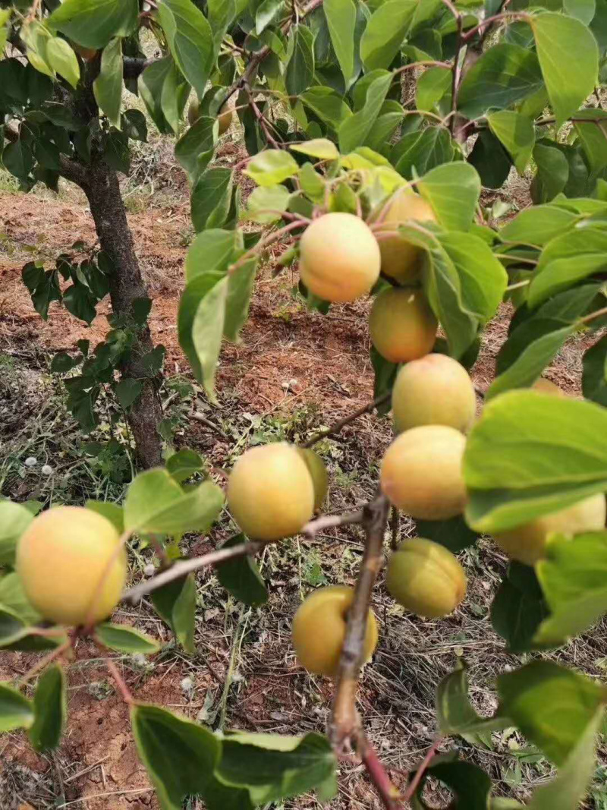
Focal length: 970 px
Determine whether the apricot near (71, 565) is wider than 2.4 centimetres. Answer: yes
